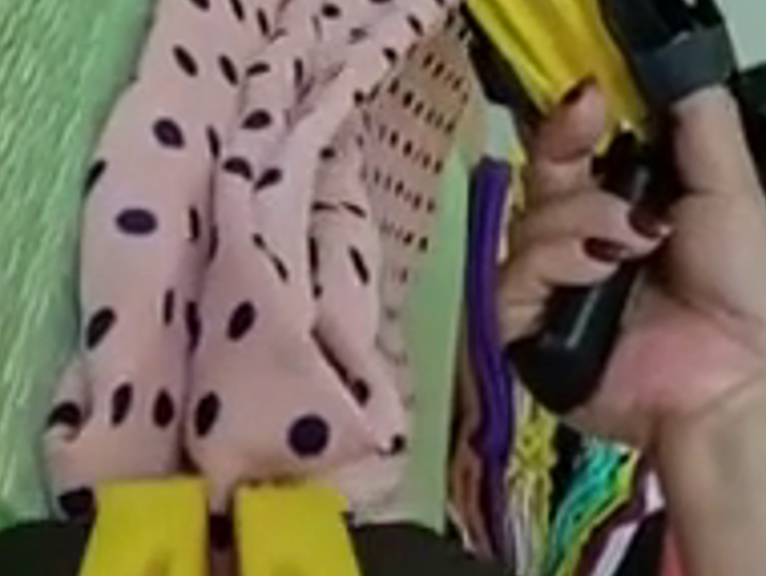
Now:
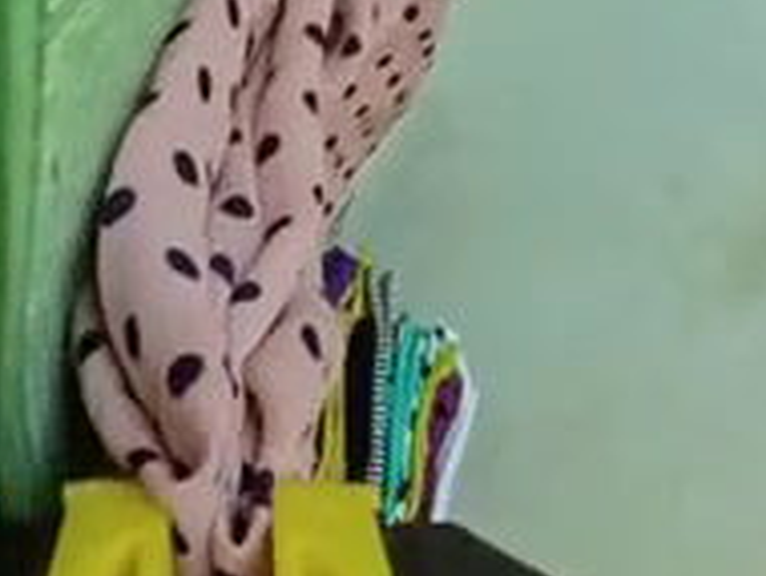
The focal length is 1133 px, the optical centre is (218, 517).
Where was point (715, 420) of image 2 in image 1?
out of view
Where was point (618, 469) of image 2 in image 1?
out of view
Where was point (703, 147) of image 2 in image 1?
out of view
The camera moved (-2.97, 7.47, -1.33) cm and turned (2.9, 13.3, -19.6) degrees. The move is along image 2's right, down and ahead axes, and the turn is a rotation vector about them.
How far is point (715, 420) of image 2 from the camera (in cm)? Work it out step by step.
Match in image 1: out of view, so can't triangulate
Depth by eye ≈ 180.2 cm
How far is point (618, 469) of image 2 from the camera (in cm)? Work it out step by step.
Match in image 1: out of view, so can't triangulate
Depth by eye ≈ 199.6 cm
